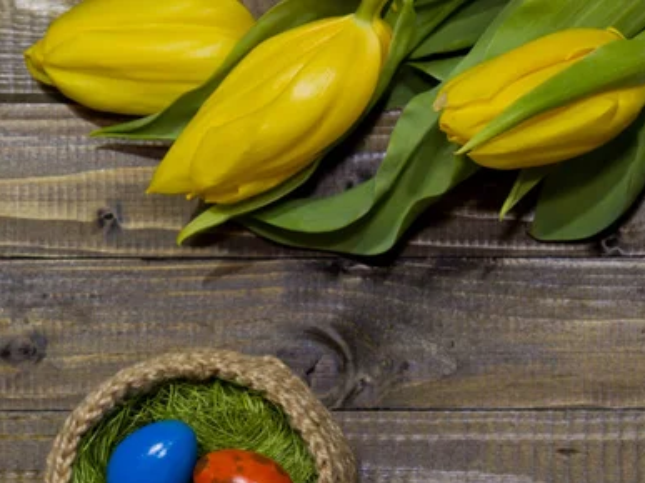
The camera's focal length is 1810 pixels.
Guess how far the blue egg at 152,468 is from the lens.
Answer: Maybe 52.5 cm.
What's the depth to the yellow tulip at 277,110?
Answer: Maybe 53.0 cm.
The yellow tulip at 277,110 — how wide is it in reality?
Answer: Best guess: 3.6 cm.
I need the length of the yellow tulip at 277,110.
Answer: Estimated 8.4 cm.
the depth at the woven basket?
Answer: Roughly 53.3 cm from the viewpoint.
